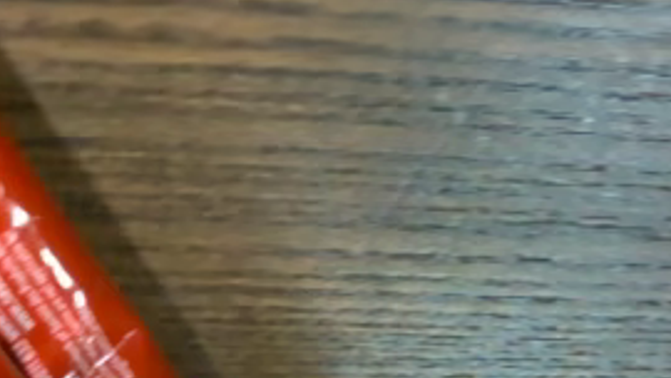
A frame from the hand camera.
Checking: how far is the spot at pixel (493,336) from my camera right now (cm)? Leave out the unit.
9.7
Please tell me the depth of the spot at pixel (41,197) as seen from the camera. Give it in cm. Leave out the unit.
6.8
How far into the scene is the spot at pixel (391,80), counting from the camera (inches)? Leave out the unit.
3.2
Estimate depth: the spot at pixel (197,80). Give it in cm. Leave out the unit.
7.6
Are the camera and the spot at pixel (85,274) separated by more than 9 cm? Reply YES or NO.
NO
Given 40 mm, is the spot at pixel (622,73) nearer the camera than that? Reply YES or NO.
NO
